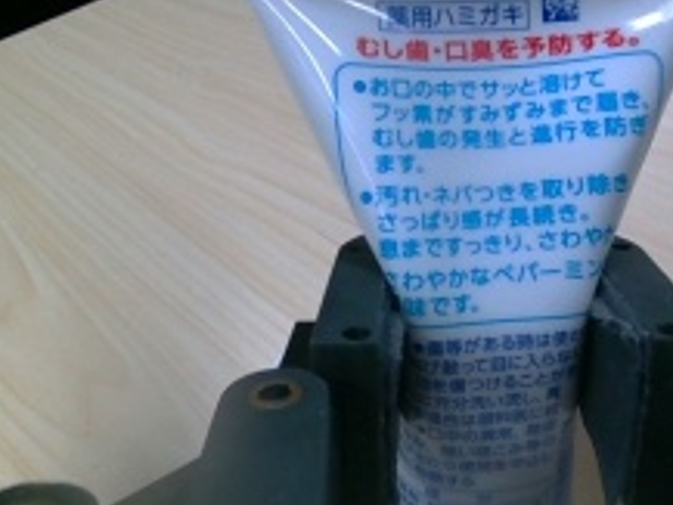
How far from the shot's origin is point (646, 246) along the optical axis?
0.859ft

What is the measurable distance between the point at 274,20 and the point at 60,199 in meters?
0.309

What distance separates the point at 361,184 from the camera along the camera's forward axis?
3.40 inches

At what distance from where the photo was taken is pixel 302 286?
28.4 cm

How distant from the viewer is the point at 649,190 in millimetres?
286

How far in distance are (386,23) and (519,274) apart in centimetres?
3.5

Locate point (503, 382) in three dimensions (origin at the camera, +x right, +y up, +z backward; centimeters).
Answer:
(2.2, -1.7, -8.5)

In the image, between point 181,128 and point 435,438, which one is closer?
point 435,438

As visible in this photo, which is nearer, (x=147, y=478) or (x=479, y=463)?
(x=479, y=463)

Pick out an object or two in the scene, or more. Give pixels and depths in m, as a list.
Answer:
- white toothpaste tube (482,137): 0.081 m

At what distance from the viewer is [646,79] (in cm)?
7.8

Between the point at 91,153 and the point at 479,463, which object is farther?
the point at 91,153

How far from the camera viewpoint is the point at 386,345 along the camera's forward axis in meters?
0.077

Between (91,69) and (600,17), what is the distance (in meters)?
0.453

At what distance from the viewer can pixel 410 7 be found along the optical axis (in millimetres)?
79

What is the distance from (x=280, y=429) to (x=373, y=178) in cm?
3.4

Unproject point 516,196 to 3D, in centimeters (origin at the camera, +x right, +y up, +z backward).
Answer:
(2.3, 0.7, -8.2)

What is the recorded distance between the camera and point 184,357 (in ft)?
0.880
